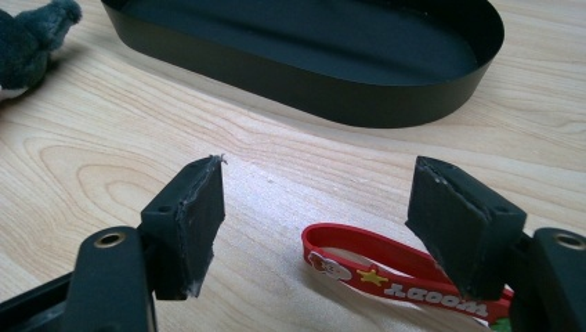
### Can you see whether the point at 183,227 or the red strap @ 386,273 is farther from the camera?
the red strap @ 386,273

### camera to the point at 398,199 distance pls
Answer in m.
0.141 m

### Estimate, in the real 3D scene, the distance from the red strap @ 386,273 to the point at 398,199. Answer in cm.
4.7 cm

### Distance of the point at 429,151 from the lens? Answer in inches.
6.3 in

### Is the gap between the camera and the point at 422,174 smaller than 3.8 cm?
no

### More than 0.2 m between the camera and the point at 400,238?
no

